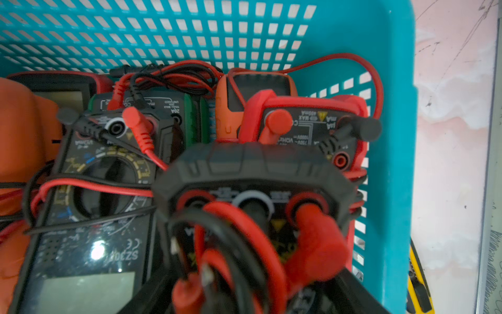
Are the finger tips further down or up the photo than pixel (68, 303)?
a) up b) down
a) up
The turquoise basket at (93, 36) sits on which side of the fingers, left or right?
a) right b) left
b) left
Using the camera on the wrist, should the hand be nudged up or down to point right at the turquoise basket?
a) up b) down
a) up
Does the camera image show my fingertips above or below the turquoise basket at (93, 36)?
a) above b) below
b) below
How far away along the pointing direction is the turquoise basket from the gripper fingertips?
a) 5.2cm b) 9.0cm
b) 9.0cm
